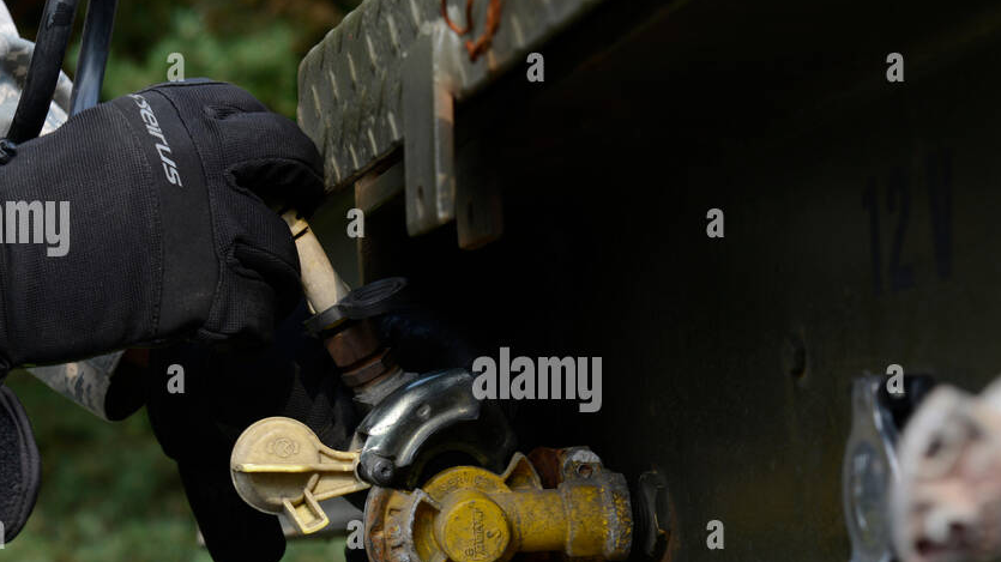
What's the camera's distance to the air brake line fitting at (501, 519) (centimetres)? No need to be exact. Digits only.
91
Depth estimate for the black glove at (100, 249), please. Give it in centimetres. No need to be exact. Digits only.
86
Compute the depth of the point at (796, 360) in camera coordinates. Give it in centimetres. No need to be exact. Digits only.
84
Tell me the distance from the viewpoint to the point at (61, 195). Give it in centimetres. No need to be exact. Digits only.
86
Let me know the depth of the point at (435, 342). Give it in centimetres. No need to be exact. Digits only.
94
